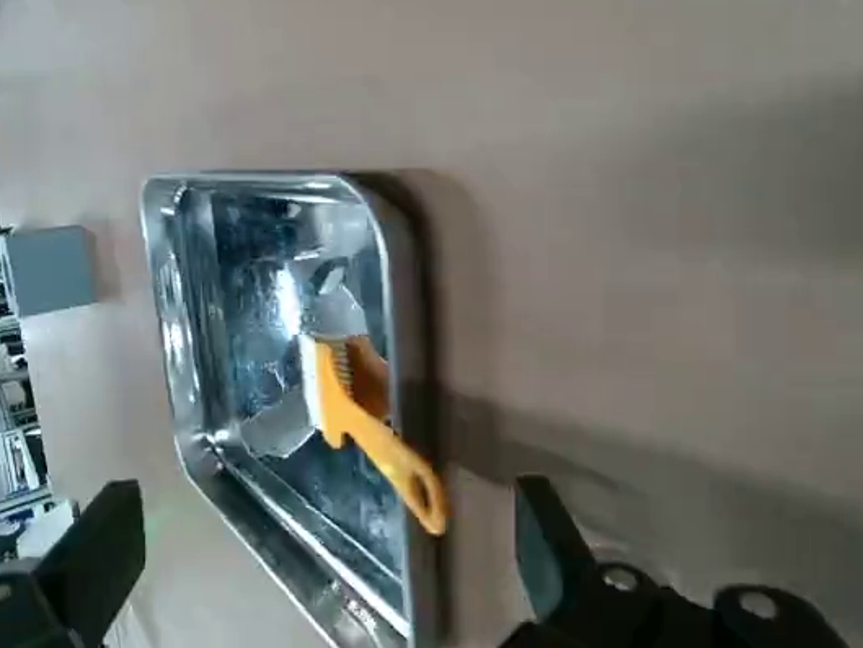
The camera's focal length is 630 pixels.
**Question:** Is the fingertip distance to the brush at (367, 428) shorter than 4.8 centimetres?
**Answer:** nope

